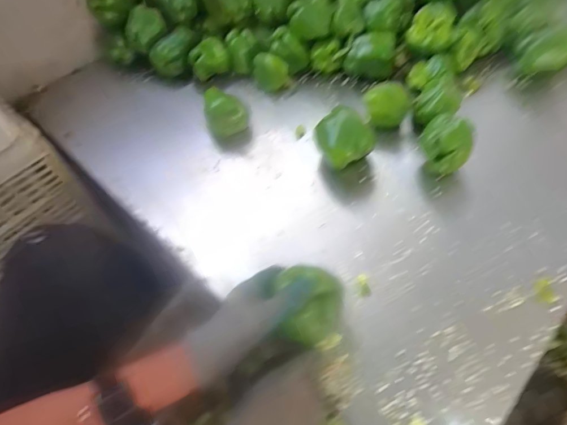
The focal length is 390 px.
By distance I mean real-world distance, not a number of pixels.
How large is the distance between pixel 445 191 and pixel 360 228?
0.549 ft

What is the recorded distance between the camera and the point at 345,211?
659 millimetres

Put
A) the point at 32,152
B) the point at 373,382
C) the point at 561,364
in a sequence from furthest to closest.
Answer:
the point at 561,364 → the point at 32,152 → the point at 373,382

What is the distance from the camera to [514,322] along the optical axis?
0.512m

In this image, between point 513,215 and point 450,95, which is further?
point 450,95

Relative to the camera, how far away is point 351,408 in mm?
481

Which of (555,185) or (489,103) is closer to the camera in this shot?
(555,185)

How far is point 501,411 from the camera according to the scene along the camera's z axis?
0.449m

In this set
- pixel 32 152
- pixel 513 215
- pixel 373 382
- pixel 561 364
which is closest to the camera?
pixel 373 382

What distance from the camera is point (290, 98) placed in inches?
32.76

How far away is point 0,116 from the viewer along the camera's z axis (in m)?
0.646

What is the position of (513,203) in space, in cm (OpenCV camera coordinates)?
(38.8, -1.6, 62.7)

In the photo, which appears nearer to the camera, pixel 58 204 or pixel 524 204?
pixel 524 204

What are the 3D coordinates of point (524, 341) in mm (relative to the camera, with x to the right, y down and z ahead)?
(325, 173, 496)

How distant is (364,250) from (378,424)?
0.811 feet

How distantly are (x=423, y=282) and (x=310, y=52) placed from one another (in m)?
0.569

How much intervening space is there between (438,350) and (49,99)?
94.6 centimetres

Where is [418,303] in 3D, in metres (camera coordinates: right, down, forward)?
(0.196, 0.132, 0.546)

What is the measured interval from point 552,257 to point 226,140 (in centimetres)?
60.7

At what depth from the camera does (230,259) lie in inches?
25.48

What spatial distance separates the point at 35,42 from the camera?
0.920 meters

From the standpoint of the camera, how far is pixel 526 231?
59.4 cm

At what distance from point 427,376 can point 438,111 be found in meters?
0.470
